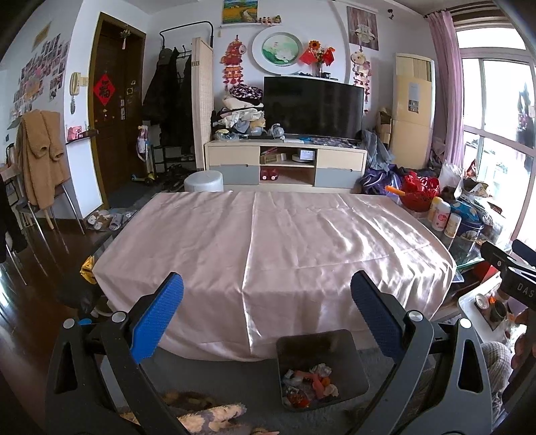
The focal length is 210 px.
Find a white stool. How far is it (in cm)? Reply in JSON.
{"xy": [203, 182], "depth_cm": 143.0}
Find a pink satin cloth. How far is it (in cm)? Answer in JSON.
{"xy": [268, 241], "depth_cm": 52.9}
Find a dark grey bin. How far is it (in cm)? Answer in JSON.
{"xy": [318, 348], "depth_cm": 47.4}
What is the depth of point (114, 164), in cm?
184.3
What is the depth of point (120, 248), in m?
0.46
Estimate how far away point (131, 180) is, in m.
2.19
